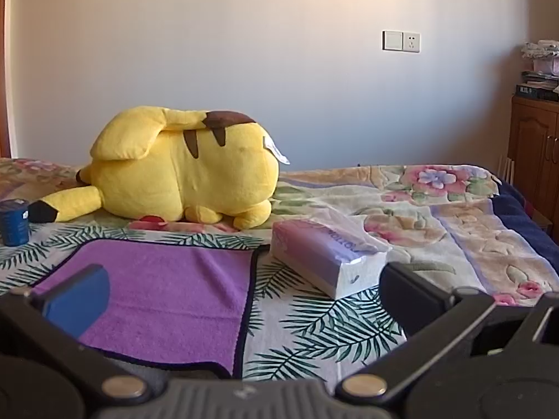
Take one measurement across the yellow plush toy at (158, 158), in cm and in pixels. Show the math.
Actual span ≈ 21.2 cm
Edge pixels: (157, 215), (160, 108)
Span in pixels = sqrt((160 - 157)^2 + (215 - 108)^2) = 107 px
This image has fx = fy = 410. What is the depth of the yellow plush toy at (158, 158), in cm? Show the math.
Depth = focal length * actual span / span in pixels = 410 * 21.2 / 107 = 81.2 cm
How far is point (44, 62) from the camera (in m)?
1.795
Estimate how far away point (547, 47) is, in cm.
128.9
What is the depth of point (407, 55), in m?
1.628
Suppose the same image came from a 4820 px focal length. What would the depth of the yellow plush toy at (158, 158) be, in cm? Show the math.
Depth = focal length * actual span / span in pixels = 4820 * 21.2 / 107 = 955.0 cm
